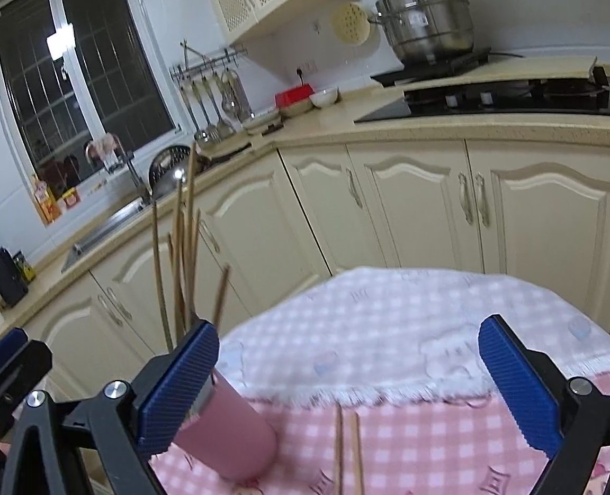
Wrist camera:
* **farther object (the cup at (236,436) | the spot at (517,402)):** cup at (236,436)
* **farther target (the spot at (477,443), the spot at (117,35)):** spot at (117,35)
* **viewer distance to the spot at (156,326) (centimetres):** 112.2
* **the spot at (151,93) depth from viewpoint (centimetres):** 149.3
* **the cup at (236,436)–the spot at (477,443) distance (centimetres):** 20.0
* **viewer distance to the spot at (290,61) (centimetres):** 171.7
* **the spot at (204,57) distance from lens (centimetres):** 150.9
